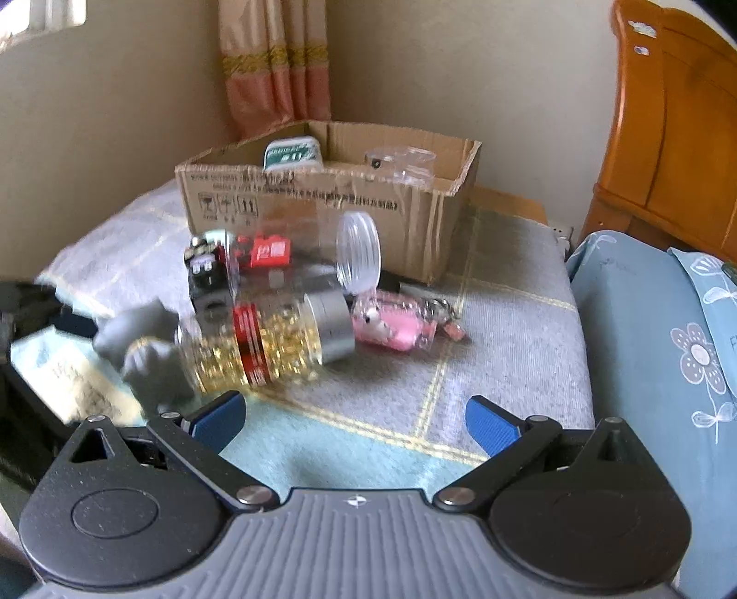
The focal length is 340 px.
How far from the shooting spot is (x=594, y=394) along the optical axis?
361mm

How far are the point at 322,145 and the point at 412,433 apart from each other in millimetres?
425

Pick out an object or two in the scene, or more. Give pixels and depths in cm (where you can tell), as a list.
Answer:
- green-and-white container (290, 155): 32.7 cm
- pale blue embroidered pillow (711, 285)

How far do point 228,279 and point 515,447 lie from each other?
0.187 m

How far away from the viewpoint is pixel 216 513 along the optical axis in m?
0.047

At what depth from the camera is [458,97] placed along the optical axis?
29.36 inches

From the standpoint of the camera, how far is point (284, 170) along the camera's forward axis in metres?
0.235

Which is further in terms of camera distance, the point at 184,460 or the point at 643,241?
the point at 643,241

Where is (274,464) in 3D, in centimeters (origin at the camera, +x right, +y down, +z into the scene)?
(-4.1, 7.3, 15.5)

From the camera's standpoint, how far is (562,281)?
274 millimetres

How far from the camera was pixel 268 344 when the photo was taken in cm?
17.3

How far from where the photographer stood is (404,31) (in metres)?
0.675

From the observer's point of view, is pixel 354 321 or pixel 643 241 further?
pixel 643 241

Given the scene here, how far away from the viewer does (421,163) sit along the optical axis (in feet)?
1.138

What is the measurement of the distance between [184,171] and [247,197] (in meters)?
0.076

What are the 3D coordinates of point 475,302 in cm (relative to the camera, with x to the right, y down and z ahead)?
(8.9, -1.0, 24.8)

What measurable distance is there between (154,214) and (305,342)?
1.044 feet
